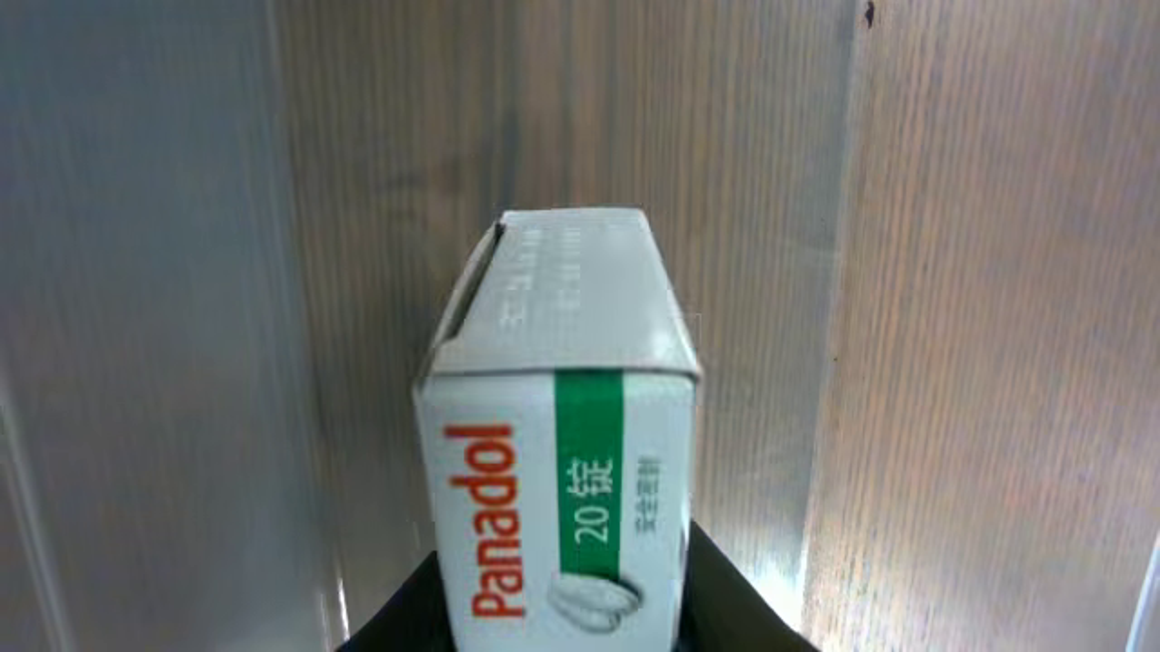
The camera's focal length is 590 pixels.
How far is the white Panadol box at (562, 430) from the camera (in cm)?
5.4
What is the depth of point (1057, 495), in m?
0.151
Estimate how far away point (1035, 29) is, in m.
0.121
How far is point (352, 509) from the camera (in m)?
0.132
